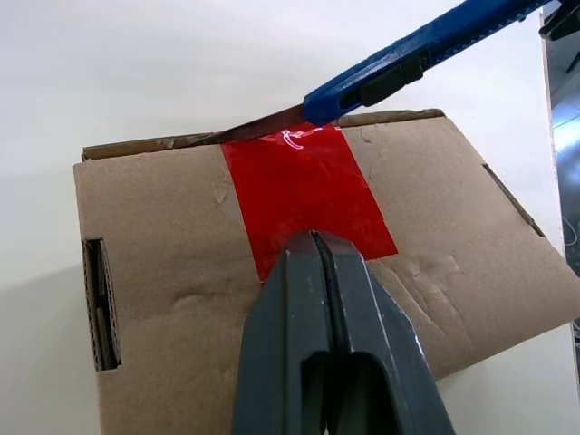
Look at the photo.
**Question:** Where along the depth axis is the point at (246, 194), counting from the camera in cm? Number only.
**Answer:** 11.3

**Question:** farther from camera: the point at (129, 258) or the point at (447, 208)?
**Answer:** point at (447, 208)

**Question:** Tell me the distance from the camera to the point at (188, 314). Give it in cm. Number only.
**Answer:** 9.0

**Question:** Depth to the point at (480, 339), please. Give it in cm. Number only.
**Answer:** 9.8

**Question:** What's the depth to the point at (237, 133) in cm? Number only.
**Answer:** 12.3

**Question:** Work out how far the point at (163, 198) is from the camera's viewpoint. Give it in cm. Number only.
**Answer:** 10.7

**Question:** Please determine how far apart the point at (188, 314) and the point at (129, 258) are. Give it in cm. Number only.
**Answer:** 2.3

